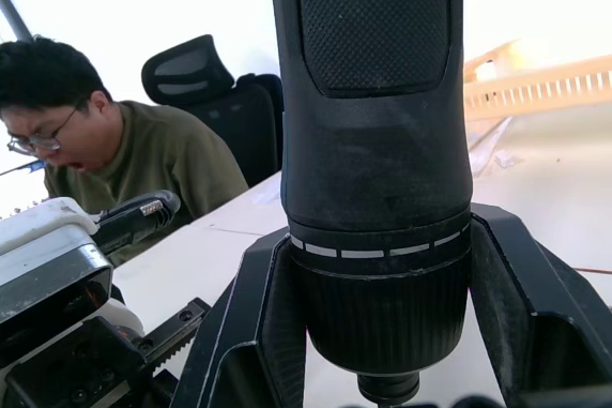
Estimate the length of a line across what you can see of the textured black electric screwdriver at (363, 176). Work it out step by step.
Actual size ~ 3.5 cm
Opposite edges: (283, 180), (469, 173)
Size in the image = sqrt((469 - 283)**2 + (180 - 173)**2) = 186 px
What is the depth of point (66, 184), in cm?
91.3
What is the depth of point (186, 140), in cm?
90.3
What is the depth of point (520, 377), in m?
0.065
